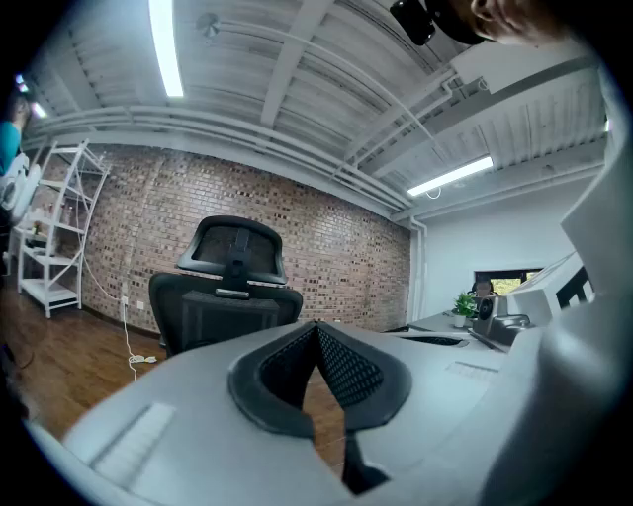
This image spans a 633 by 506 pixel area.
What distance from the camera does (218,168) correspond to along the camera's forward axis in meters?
1.597

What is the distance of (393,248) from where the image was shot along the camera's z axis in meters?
2.955

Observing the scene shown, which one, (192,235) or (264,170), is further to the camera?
(264,170)

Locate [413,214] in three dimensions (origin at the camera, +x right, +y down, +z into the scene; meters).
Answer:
(1.893, -0.700, 2.571)

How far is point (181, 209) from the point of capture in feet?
4.516

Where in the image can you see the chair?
(226, 288)

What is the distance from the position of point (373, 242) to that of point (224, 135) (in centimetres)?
288.1

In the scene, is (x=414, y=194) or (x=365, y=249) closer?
(x=414, y=194)

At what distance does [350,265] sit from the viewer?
2.394 metres

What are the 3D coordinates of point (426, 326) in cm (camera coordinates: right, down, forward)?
(89.2, 61.9, 97.2)

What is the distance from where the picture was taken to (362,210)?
104.23 inches

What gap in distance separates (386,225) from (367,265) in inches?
40.35

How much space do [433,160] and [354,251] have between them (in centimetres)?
202.6

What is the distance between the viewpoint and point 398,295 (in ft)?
9.551

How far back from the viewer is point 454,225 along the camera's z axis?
2279 mm

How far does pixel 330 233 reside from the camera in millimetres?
2279

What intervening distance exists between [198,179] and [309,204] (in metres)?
1.549
